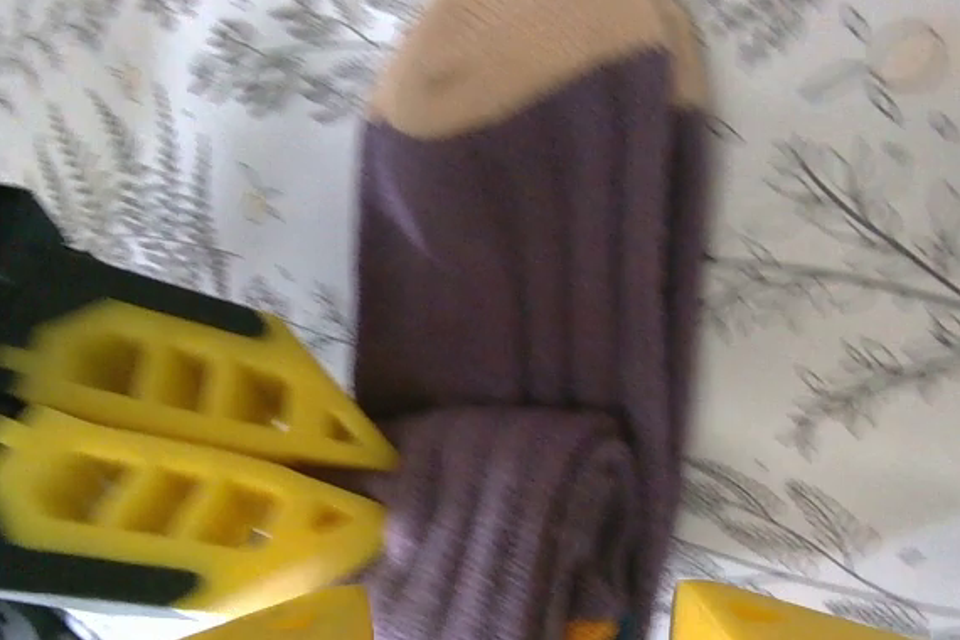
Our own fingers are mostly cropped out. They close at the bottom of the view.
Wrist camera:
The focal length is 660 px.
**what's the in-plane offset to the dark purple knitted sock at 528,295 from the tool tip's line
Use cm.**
Right 0.2 cm, up 2.9 cm.

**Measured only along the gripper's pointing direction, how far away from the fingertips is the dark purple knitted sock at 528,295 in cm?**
5.3 cm.

